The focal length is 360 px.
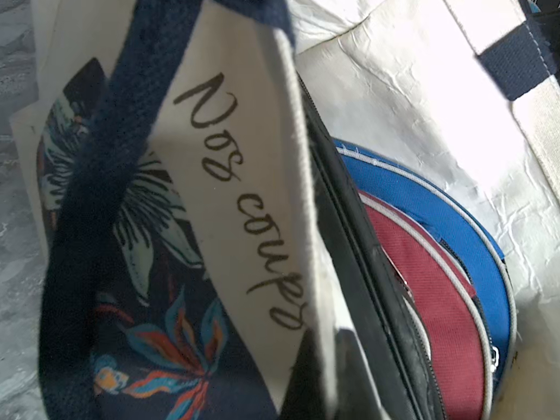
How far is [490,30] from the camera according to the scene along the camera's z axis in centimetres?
16.6

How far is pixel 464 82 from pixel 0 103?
12.76 inches

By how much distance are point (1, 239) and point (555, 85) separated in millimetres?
358

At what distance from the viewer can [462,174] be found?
0.227m

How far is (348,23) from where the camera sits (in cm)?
19.0

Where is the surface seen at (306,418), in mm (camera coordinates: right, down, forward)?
(6, 35, 72)

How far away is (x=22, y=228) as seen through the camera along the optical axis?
28.0 centimetres

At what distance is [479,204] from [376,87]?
10.6 cm

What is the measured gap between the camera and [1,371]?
262mm

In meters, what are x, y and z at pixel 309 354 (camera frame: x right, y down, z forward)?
(0.008, 0.030, 0.087)

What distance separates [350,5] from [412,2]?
0.033m

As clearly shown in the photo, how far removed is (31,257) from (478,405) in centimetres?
29.3

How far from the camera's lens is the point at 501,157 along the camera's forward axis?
8.34 inches

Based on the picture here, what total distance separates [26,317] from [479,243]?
0.295m

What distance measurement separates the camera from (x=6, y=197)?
0.281 meters

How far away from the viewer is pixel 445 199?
23.1cm

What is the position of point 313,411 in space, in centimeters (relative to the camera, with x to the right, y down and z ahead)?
(0.7, 3.4, 7.4)

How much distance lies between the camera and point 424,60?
0.616ft
